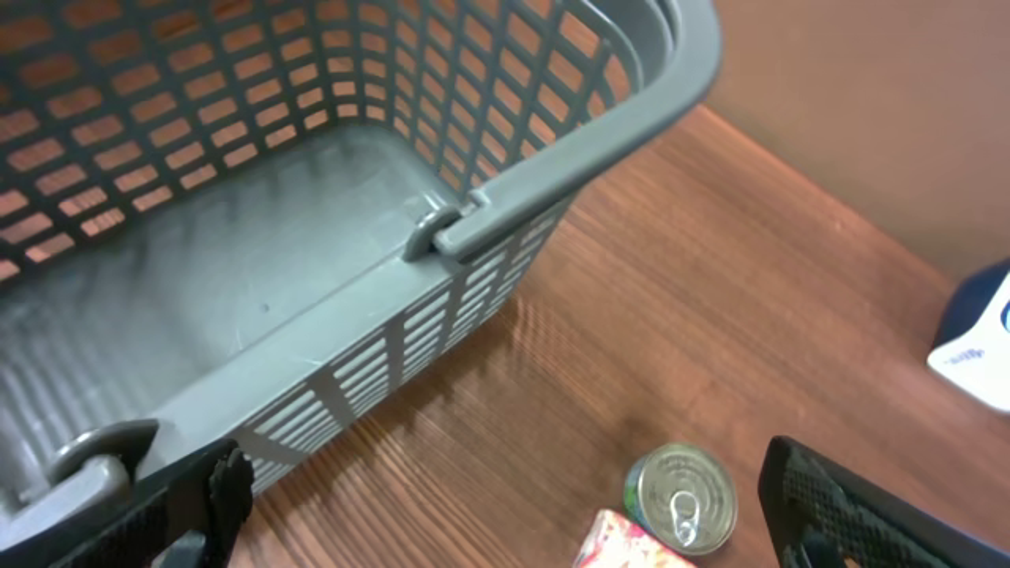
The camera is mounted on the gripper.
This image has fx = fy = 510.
the red packet seen at (x=625, y=545) ↔ the basket seen at (x=295, y=168) distance: 15.5 inches.
the round tin can seen at (x=679, y=483)_width: 3.1 inches.
which nearer the basket seen at (x=295, y=168) or the red packet seen at (x=625, y=545): The red packet.
